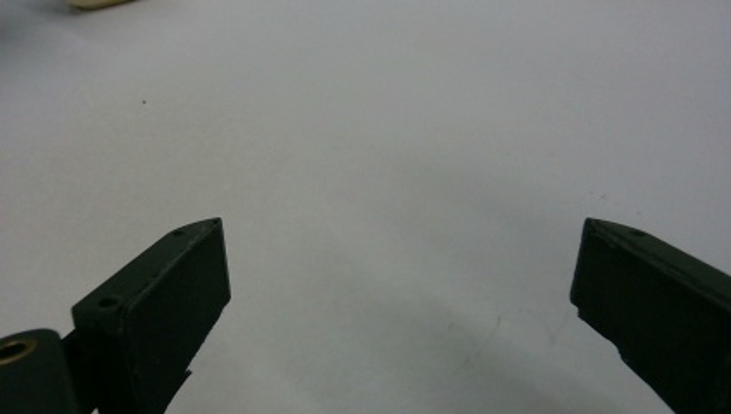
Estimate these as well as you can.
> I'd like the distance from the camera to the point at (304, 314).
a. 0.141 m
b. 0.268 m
a. 0.141 m
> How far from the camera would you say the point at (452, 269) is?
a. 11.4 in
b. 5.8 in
b. 5.8 in
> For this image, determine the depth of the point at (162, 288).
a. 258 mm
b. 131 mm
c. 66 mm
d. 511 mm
c. 66 mm
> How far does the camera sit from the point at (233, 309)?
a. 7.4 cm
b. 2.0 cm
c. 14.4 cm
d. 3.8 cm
c. 14.4 cm
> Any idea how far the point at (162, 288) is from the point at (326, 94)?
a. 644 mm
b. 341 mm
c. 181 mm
c. 181 mm
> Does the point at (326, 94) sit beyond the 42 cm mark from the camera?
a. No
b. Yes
a. No
